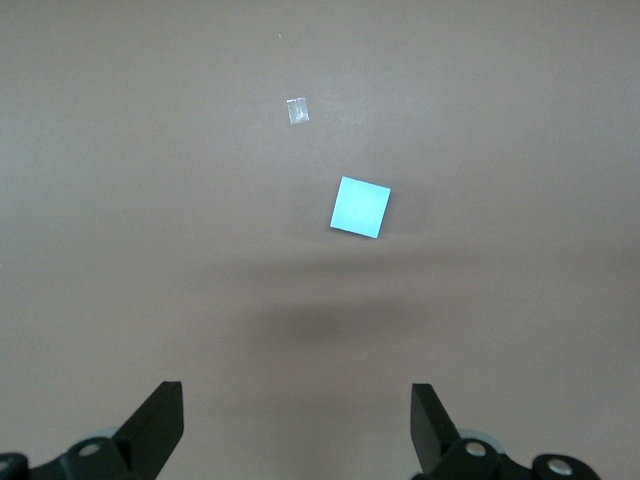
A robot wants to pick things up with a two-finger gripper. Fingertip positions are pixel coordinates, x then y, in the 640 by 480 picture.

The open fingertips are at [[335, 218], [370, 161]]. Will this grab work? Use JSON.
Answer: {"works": false, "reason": "finger_hits_object"}

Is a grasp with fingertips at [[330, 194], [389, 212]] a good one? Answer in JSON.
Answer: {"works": true}

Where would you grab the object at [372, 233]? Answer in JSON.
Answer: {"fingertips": [[328, 198], [389, 213]]}

